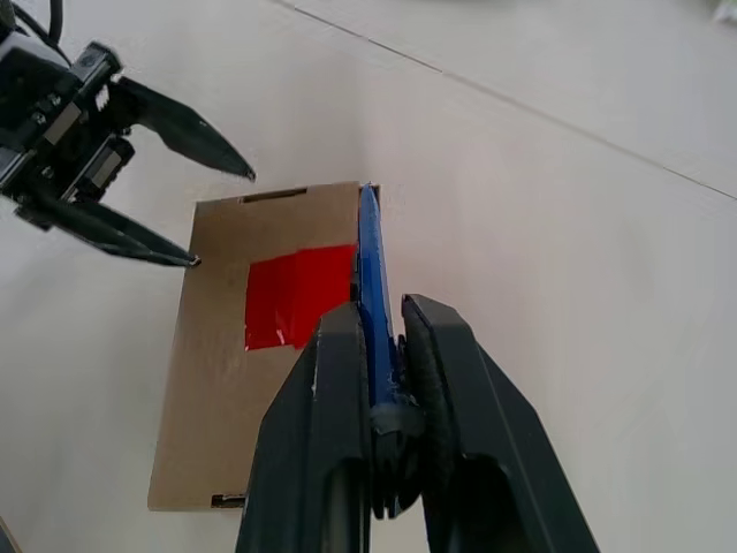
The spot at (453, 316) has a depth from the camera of 0.081 m.
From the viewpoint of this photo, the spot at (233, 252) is 0.184 m away.
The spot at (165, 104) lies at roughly 0.199 m from the camera.
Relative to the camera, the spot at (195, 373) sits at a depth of 0.158 m.
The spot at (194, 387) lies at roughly 0.156 m from the camera.
